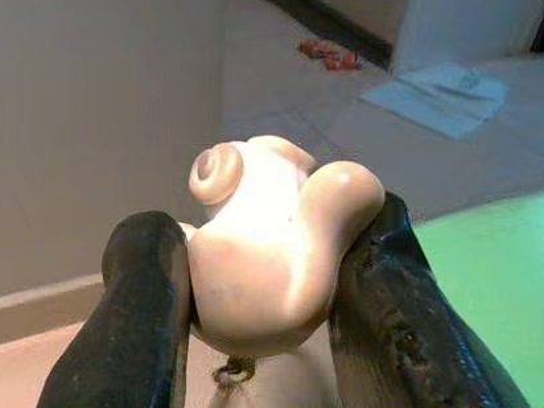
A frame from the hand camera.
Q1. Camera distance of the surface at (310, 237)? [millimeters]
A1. ~86 millimeters

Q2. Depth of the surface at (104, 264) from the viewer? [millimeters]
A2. ~83 millimeters

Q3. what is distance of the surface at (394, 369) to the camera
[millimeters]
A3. ~64 millimeters

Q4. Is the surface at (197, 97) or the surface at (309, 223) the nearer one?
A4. the surface at (309, 223)

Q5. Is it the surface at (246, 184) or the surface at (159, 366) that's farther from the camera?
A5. the surface at (246, 184)

